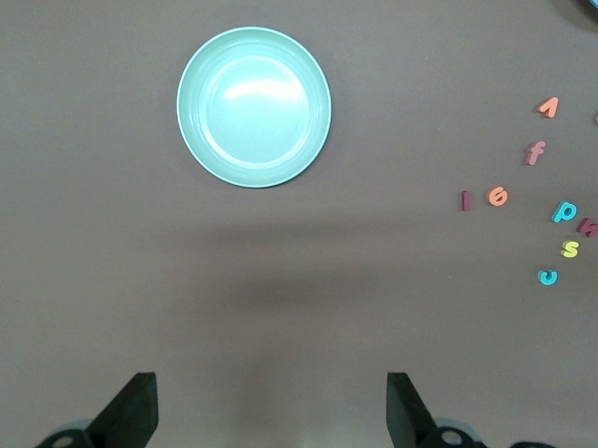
> Report the depth value at the spot at pixel 197,45. No need to be exact.
~51 cm
> What's the z-distance of the spot at pixel 357,74 from the camera? No need to be exact.
~52 cm
> Please determine how far apart the spot at pixel 300,245 and the spot at pixel 357,74 are. No need to be exact.
~24 cm
> Give the depth of the spot at pixel 299,149 relative to the camera. No need to be exact.
~53 cm
> In this picture, how far from the camera is the spot at pixel 56,161? No need to be exact.
~53 cm
> I'd like the distance from the camera to the spot at pixel 300,245. No need to be exact.
~56 cm
